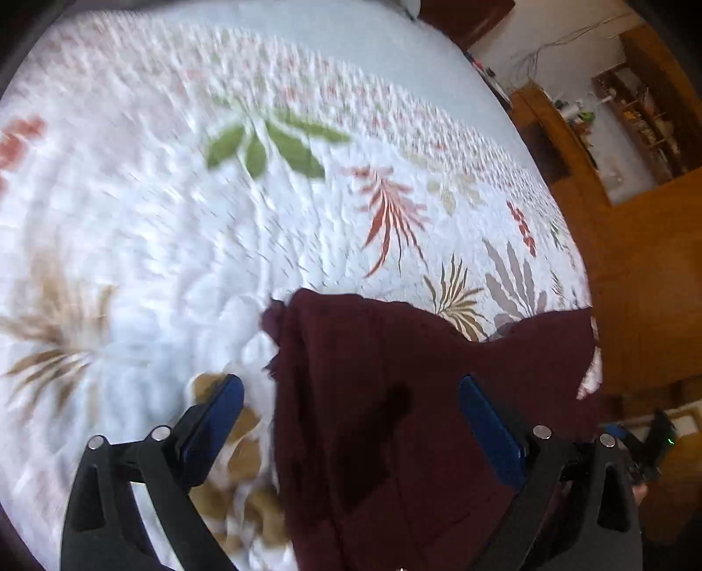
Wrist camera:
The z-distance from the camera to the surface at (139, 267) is 9.5 centimetres.
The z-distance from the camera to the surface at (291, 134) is 17.7 centimetres.
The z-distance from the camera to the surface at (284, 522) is 9.3 centimetres.
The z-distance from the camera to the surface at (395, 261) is 19.7 centimetres.
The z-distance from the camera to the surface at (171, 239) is 10.8 centimetres.
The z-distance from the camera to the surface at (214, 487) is 8.4 centimetres.
